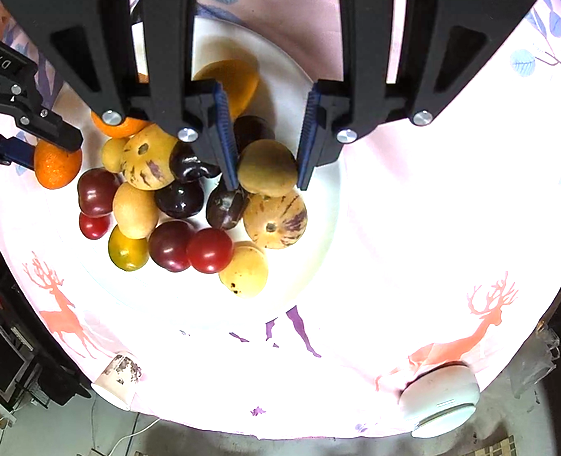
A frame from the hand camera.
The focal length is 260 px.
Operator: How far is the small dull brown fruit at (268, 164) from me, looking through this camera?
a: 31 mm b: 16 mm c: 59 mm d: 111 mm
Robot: d
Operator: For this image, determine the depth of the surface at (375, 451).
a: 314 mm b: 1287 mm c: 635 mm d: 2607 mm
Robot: c
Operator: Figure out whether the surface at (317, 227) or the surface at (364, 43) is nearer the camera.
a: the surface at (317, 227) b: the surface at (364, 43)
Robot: b
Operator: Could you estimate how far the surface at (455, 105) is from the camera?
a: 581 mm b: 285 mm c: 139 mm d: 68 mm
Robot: c
